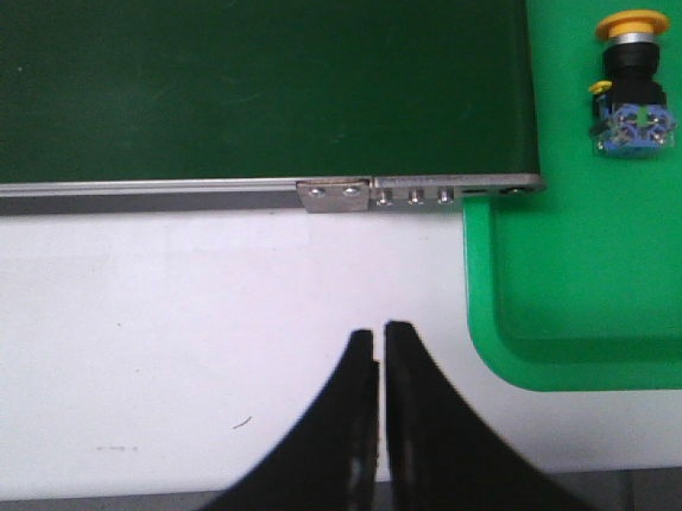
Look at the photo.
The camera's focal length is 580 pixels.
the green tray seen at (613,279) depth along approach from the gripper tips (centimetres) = 19.1
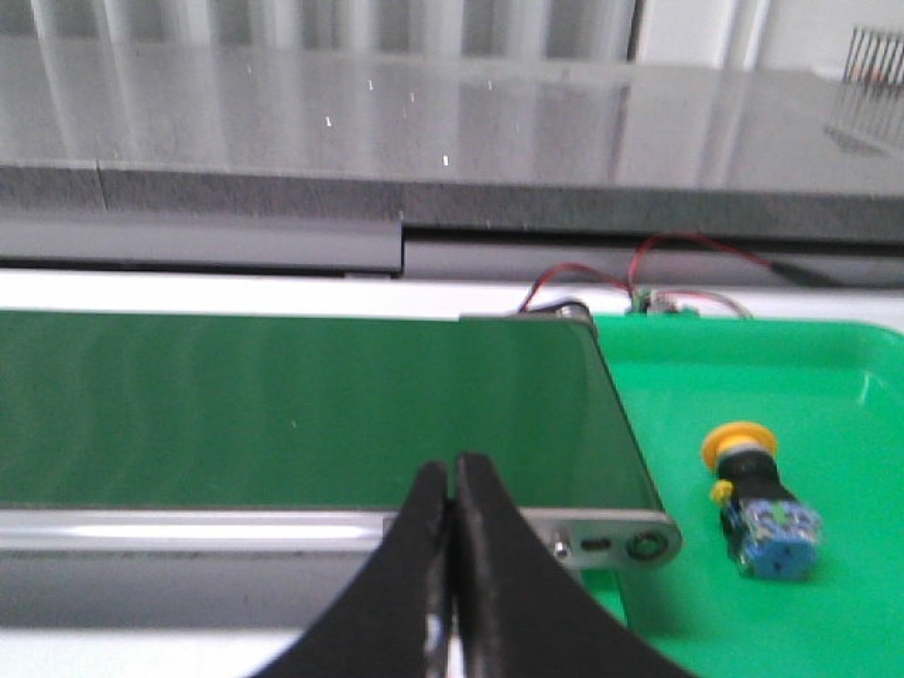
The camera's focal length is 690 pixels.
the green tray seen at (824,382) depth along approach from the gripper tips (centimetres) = 32.9
